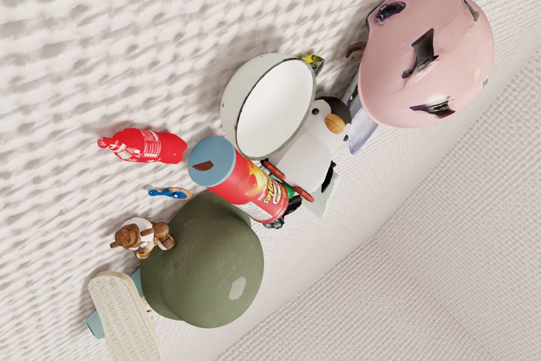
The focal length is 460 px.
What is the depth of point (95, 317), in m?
0.917
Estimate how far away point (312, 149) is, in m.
0.797
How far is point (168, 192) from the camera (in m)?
0.746
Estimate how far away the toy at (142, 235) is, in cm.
74.4
